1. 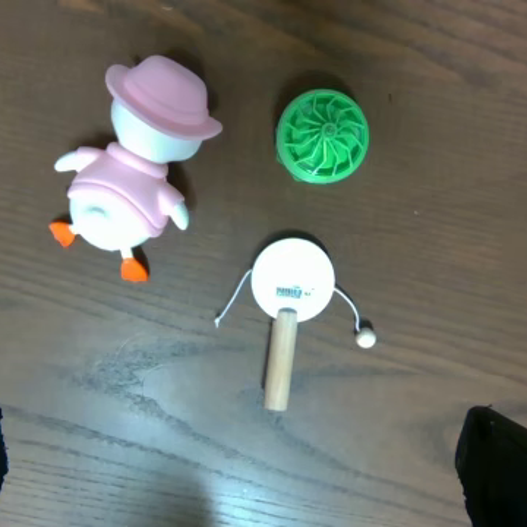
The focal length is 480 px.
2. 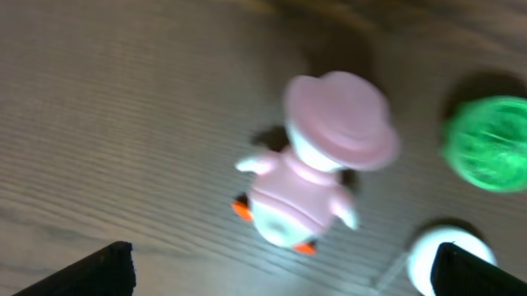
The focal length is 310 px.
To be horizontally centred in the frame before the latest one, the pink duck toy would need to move right.
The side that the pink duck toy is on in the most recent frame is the right.
